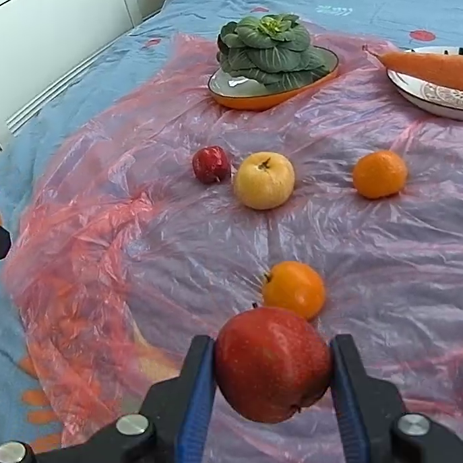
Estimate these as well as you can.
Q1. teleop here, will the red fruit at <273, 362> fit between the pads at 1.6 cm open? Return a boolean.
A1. false

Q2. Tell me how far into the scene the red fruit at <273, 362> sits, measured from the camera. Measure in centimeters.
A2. 10.5 cm.

